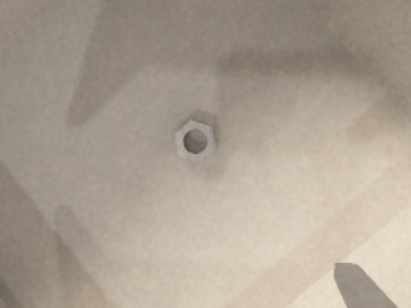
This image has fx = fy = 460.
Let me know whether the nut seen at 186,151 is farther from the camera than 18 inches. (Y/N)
N
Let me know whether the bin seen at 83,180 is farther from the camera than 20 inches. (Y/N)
N
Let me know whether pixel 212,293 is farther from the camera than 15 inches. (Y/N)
N
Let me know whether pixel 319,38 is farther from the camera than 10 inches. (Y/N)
N
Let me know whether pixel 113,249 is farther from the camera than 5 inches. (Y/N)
Y
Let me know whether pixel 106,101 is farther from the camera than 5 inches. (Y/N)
Y
